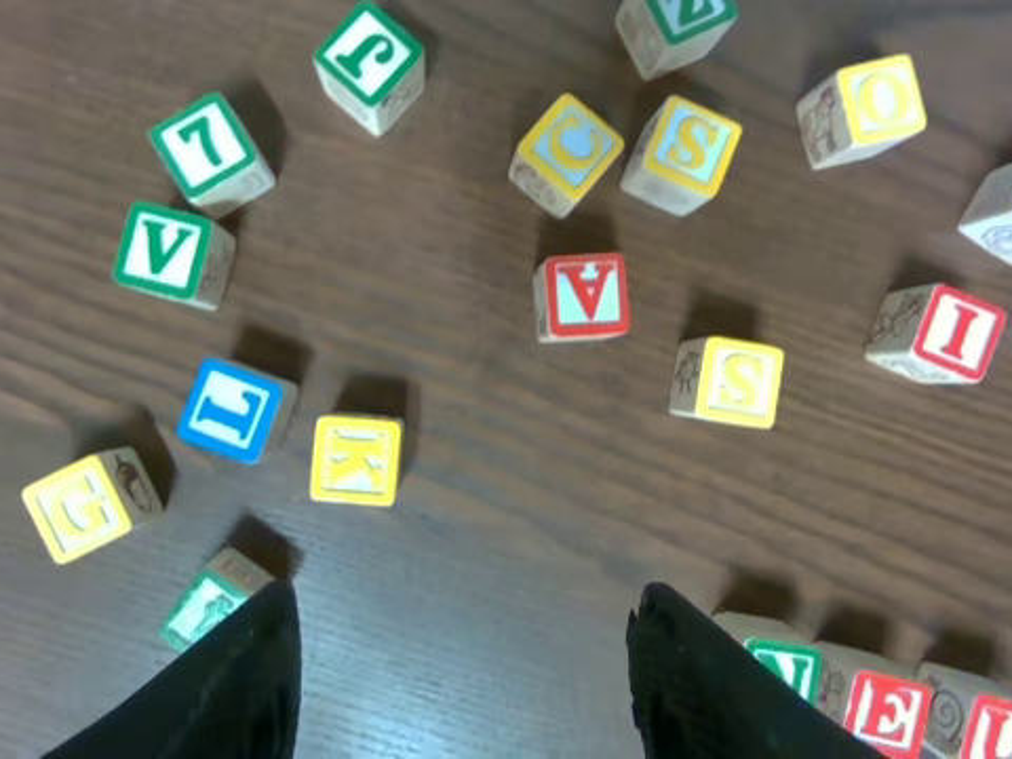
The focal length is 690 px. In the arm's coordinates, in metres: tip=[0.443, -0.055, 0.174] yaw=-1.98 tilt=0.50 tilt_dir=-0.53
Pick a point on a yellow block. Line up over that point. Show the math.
Yellow block: at (355, 462)
Spot straight below the gripper: (428, 481)
Error right in the picture ~ -0.026 m
Error up in the picture ~ 0.010 m
Picture right, in the arm's axes = (cos(yaw), sin(yaw)) = (cos(-1.98), sin(-1.98)) = (-0.398, -0.917)
Picture up, in the arm's axes = (-sin(yaw), cos(yaw)) = (0.917, -0.398)
Move = error right * picture right + error up * picture up = -0.026 * (-0.398, -0.917) + 0.010 * (0.917, -0.398) = (0.020, 0.020) m
Target = tip + move = (0.443, -0.055) + (0.020, 0.020) = (0.463, -0.035) m
Distance to move = sqrt(0.020**2 + 0.020**2) = 0.028 m
Lined up before moving (within 0.02 m)? 0.028 >= 0.02, so no
